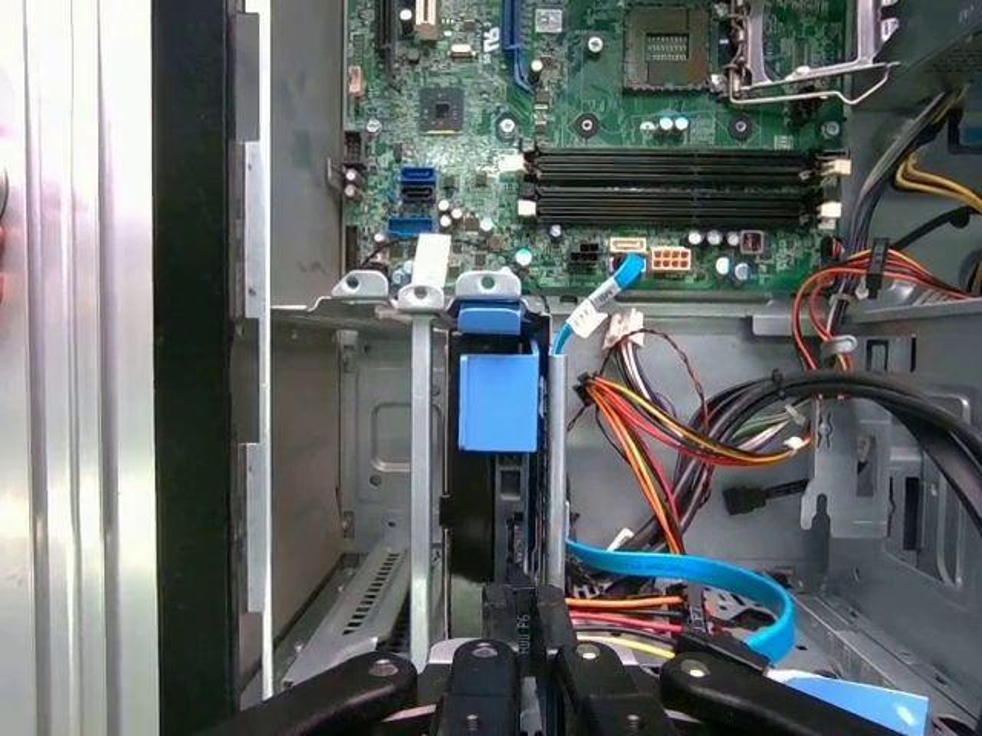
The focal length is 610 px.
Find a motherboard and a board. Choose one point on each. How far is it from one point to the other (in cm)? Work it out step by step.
Motherboard: at (568, 137), depth ≈ 29.5 cm
Board: at (445, 111), depth ≈ 29.5 cm
Gap across the image ≈ 6.1 cm
Depth gap = 29.5 − 29.5 = 0.0 cm
Distance = √(gap across the image² + depth gap²) = √(6.1² + 0.0²) = 6.1 cm
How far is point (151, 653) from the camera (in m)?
0.333
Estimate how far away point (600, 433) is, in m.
0.315
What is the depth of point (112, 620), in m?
0.332
